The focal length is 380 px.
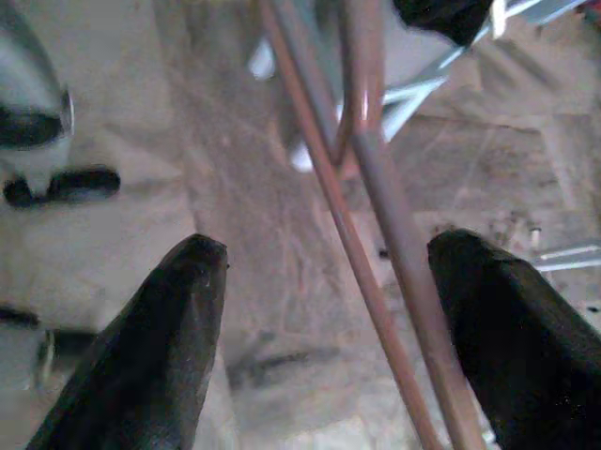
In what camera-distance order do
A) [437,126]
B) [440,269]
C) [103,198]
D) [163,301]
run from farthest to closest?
[437,126], [103,198], [440,269], [163,301]

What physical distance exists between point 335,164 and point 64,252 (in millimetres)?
703

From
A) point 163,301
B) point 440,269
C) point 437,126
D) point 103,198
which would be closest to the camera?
point 163,301

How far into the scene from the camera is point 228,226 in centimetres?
82.9

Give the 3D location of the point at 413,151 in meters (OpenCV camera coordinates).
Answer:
(0.317, -0.197, 1.069)

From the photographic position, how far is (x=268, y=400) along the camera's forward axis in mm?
772

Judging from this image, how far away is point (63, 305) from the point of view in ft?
2.26

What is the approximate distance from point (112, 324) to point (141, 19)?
101.7cm

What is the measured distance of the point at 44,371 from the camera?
1.411 ft

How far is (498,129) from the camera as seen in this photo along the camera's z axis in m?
1.21

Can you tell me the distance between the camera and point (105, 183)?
0.74 metres

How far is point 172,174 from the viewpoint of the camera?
2.667ft

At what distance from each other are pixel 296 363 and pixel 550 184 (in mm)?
1026

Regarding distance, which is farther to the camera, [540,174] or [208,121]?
[540,174]

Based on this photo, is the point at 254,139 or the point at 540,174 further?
the point at 540,174

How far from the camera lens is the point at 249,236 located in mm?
839

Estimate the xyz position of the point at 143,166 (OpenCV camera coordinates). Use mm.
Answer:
(-331, -116, 797)

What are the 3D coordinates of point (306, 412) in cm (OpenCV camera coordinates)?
(1.2, 39.9, 79.4)

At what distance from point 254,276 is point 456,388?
2.481 feet

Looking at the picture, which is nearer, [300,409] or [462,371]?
[462,371]

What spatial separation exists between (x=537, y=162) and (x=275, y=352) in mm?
1052

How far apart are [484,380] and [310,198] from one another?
2.779 ft

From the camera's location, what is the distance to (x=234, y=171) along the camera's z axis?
86.4 centimetres
